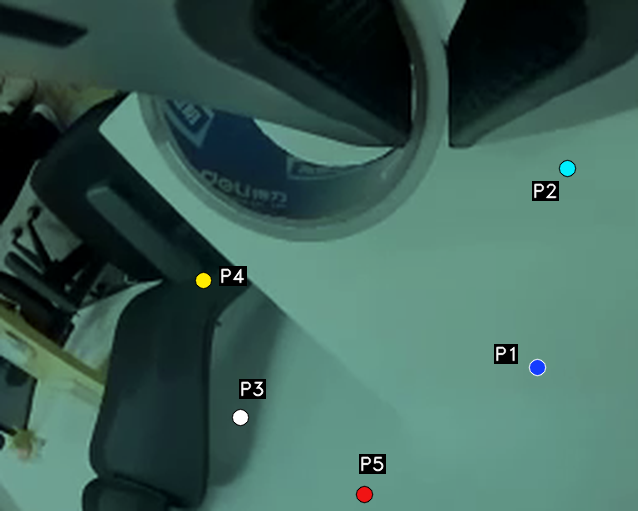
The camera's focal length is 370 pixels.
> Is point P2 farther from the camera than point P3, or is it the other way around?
Point P3.
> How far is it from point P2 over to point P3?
858 millimeters.
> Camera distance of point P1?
406 millimeters.
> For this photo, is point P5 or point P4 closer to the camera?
Point P5.
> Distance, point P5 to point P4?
612 millimeters.
